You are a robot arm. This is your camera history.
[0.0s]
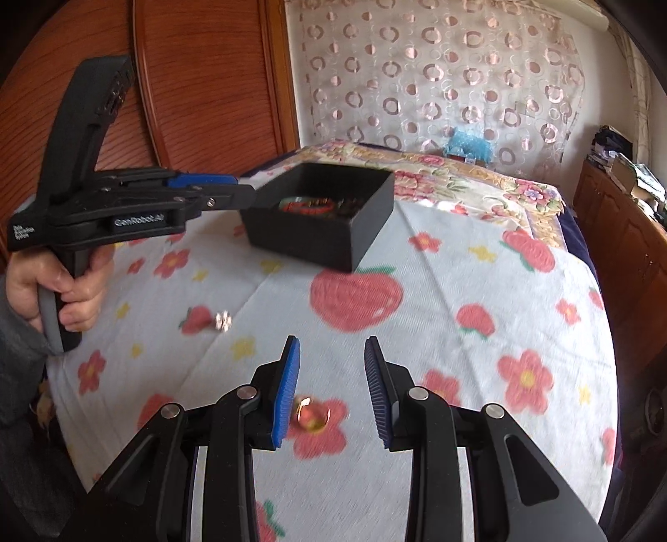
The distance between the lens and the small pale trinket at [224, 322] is 7.9 inches.
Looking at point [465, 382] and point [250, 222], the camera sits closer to point [465, 382].
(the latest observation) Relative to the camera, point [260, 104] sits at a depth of 41.1 inches.
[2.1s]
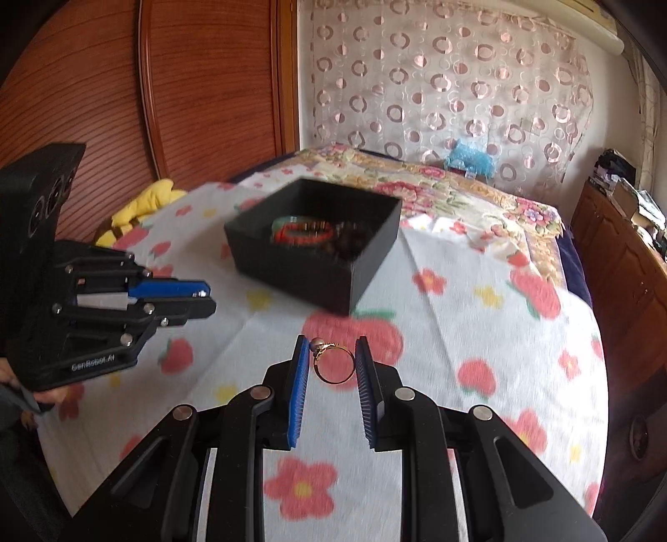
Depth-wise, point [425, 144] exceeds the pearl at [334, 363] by 60.1 inches.
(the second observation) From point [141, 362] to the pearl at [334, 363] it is 6.7 inches.
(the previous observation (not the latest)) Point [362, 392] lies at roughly 6.1 inches from the camera.
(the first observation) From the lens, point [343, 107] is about 71.4 inches away.
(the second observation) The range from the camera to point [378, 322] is 8.1 inches.
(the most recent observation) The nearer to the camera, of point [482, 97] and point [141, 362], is point [141, 362].
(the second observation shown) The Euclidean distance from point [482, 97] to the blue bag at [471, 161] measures 20.7 inches.
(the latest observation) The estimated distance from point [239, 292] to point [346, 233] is 4.8 inches.
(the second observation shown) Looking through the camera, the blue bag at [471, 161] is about 59.8 inches away.
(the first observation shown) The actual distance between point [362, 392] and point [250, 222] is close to 7.6 inches.
